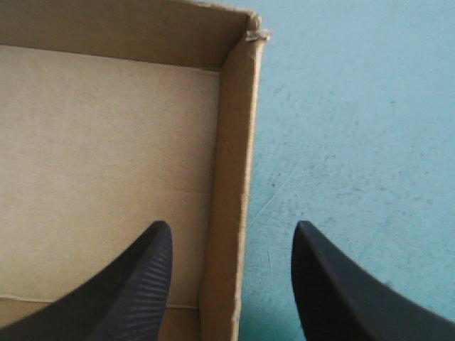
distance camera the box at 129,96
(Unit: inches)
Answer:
9.8 in from the camera.
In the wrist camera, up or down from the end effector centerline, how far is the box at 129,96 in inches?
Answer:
A correction of 0.9 in up.
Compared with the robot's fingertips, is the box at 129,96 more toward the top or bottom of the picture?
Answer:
The box at 129,96 is nearer the top of the picture than the robot's fingertips.
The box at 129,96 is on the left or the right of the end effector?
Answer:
Looks like left.
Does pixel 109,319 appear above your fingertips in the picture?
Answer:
No.
